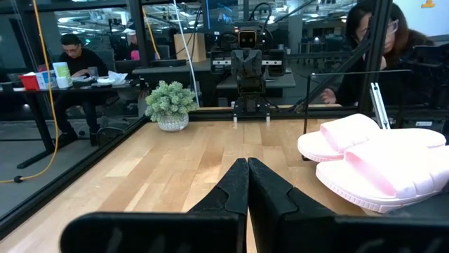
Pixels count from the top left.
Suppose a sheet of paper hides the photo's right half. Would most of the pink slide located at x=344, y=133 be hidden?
yes

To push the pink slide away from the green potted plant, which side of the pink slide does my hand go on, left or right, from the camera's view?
left

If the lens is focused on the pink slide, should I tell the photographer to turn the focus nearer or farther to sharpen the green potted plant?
farther

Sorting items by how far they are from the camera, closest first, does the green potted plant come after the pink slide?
yes

